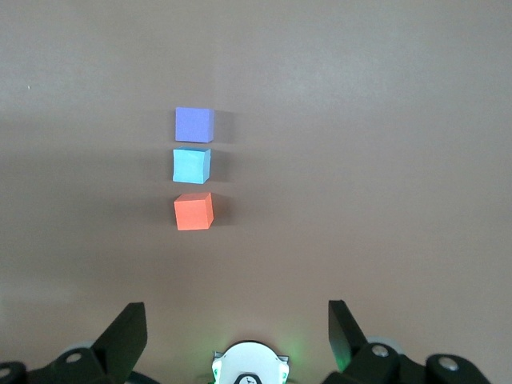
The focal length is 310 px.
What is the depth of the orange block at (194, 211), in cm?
60.3
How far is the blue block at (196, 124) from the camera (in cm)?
57.0
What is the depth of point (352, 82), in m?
0.586
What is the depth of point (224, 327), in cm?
74.6
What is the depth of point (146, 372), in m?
0.793
